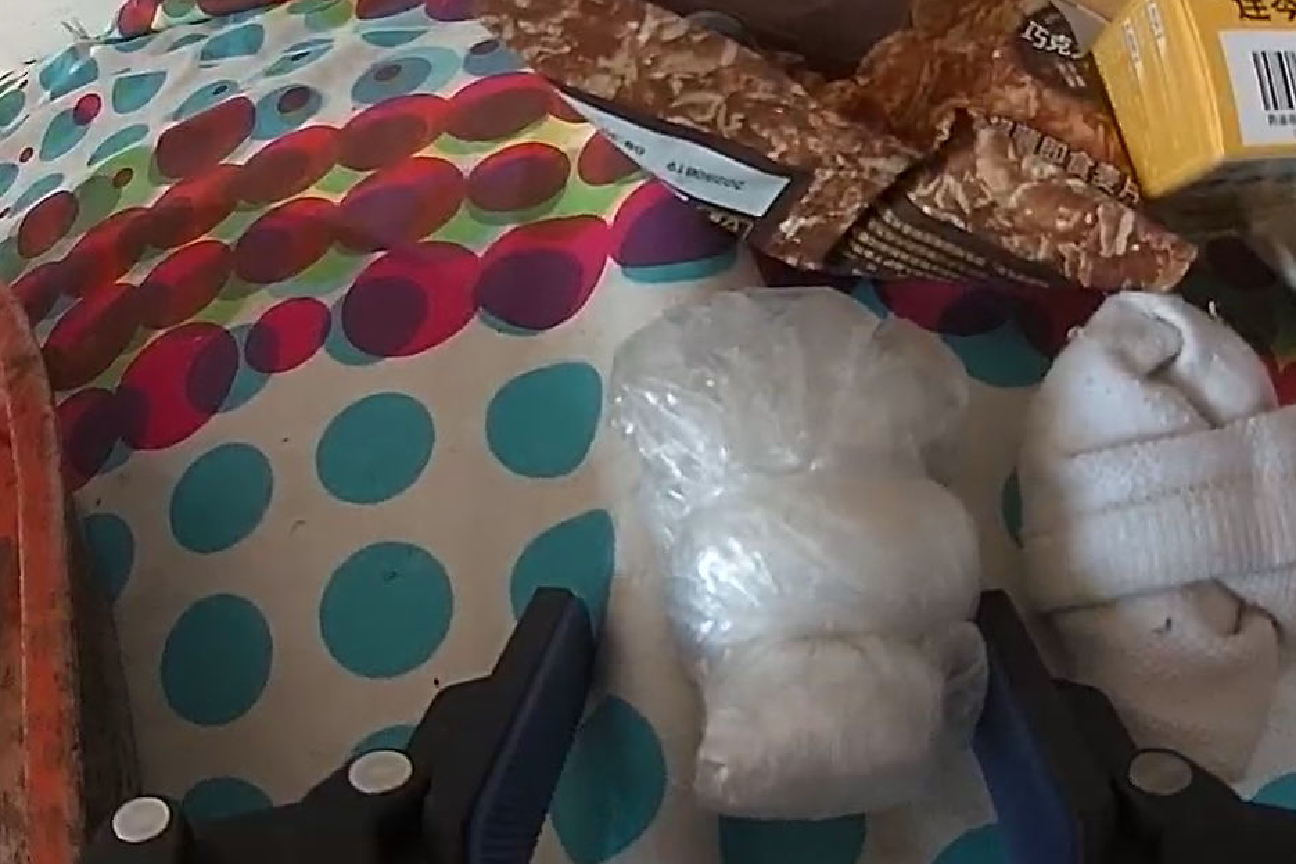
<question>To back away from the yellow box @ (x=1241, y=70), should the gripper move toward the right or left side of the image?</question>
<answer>left</answer>
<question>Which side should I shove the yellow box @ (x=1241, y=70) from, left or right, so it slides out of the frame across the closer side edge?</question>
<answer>left</answer>
